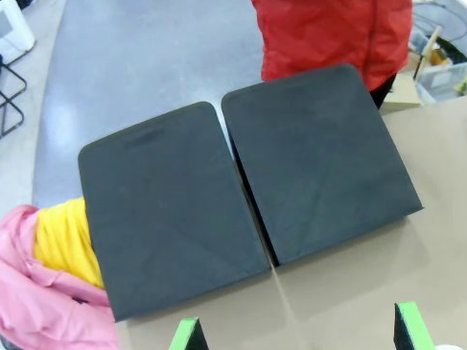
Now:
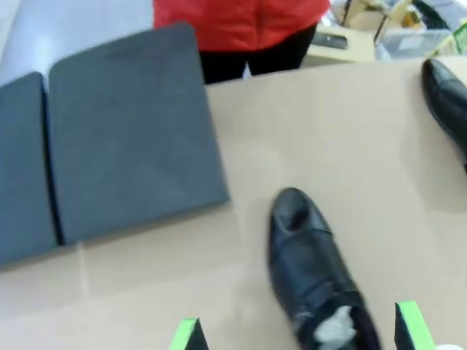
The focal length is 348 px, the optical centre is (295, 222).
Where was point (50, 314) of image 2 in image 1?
[246, 344]
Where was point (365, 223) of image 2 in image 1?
out of view
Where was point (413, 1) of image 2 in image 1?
[437, 39]
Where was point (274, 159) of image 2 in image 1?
[430, 180]
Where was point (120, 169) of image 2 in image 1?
[328, 190]
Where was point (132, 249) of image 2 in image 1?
[331, 268]
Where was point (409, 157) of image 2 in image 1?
out of view
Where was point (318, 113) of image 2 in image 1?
[449, 141]
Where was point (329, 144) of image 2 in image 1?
[464, 164]
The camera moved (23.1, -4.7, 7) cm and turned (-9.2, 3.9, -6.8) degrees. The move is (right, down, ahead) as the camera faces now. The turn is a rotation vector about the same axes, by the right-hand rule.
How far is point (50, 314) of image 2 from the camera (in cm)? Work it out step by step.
Match in image 1: (246, 344)
Lens distortion: too large to triangulate
Depth by eye ≈ 38.8 cm
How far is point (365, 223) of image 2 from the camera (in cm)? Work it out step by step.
Match in image 1: out of view, so can't triangulate
Depth by eye ≈ 47.2 cm
